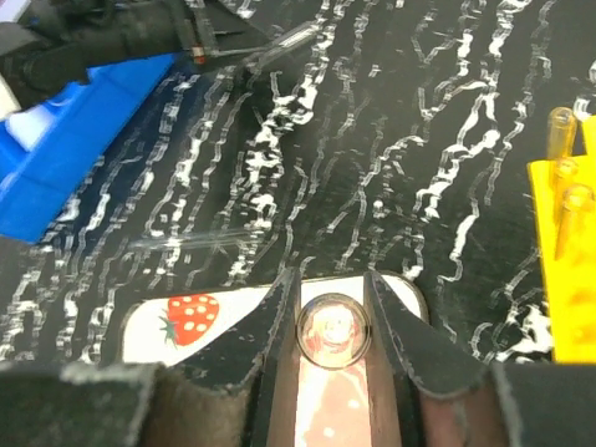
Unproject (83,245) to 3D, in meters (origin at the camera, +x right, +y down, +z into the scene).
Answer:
(-0.282, 0.029, 0.669)

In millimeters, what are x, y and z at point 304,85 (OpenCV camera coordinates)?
(8, -168, 593)

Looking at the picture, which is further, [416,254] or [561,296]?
[416,254]

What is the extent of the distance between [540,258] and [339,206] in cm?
20.9

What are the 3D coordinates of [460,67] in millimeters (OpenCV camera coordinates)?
(177, -169, 513)

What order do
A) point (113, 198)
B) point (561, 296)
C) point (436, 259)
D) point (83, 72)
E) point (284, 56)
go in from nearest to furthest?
point (561, 296) → point (436, 259) → point (83, 72) → point (284, 56) → point (113, 198)

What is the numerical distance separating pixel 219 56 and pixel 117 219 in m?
0.26

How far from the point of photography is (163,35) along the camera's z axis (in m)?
0.53

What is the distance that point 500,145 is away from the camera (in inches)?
18.54

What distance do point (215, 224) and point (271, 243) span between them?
82 mm

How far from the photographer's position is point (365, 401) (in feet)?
1.46

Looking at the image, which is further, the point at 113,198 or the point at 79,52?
the point at 113,198

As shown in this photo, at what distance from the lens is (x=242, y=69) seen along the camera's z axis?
0.64 m

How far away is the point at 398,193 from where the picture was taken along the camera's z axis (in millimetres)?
502

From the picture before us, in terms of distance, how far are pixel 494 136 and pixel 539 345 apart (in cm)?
20.6

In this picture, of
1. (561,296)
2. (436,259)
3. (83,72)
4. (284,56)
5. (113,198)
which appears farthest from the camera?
(113,198)

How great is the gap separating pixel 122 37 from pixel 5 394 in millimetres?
544

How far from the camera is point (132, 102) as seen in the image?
0.68m

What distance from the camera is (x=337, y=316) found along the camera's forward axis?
0.11m

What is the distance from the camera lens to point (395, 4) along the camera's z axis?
22.49 inches

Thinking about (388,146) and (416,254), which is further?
(388,146)

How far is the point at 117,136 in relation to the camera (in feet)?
2.30

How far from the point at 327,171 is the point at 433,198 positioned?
12.5 cm
